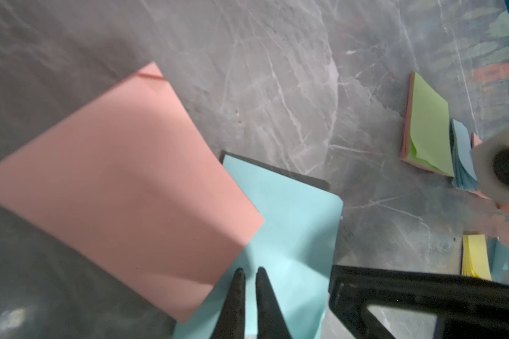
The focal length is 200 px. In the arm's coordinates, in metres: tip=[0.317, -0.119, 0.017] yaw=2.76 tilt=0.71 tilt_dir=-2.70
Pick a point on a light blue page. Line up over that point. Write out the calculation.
Light blue page: pixel (292, 245)
Spot straight below the gripper: (250, 275)
Offset right in the picture: about 0.026 m
Offset up in the picture: about 0.008 m
Picture right, in the arm's axes = (cos(yaw), sin(yaw)) = (cos(2.76), sin(2.76)) = (-0.928, 0.372)
Picture up, in the arm's axes = (-sin(yaw), cos(yaw)) = (-0.372, -0.928)
Move = offset right * picture right + offset up * picture up = 0.026 * (-0.928, 0.372) + 0.008 * (-0.372, -0.928) = (-0.027, 0.002) m
Target = tip + move = (0.317, -0.119) + (-0.027, 0.002) = (0.290, -0.117) m
Distance to move = sqrt((-0.027)^2 + 0.002^2) = 0.027 m
Already lined up (within 0.02 m)? 0.027 >= 0.02, so no
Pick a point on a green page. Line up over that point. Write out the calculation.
Green page: pixel (429, 151)
Spot straight below the gripper: (250, 275)
Offset right in the picture: about 0.180 m
Offset up in the picture: about 0.064 m
Picture right, in the arm's axes = (cos(yaw), sin(yaw)) = (cos(2.76), sin(2.76)) = (-0.928, 0.372)
Picture up, in the arm's axes = (-sin(yaw), cos(yaw)) = (-0.372, -0.928)
Move = offset right * picture right + offset up * picture up = 0.180 * (-0.928, 0.372) + 0.064 * (-0.372, -0.928) = (-0.191, 0.008) m
Target = tip + move = (0.317, -0.119) + (-0.191, 0.008) = (0.126, -0.111) m
Distance to move = sqrt((-0.191)^2 + 0.008^2) = 0.191 m
Already lined up (within 0.02 m)? 0.191 >= 0.02, so no
